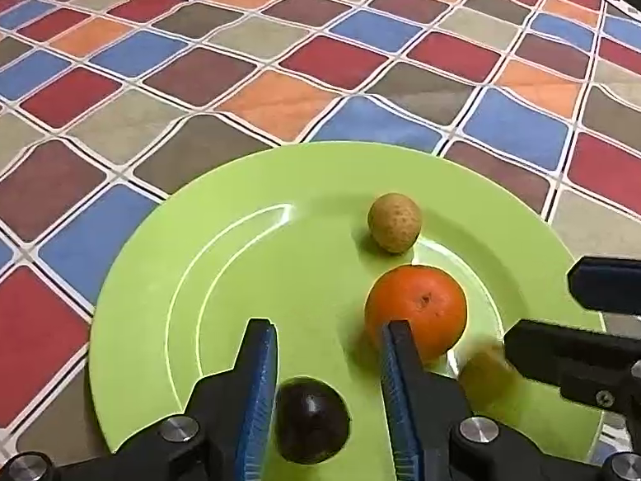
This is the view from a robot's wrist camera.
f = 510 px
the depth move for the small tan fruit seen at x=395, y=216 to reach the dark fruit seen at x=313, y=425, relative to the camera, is closer
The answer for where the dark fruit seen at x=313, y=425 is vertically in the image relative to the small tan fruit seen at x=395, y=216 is down.
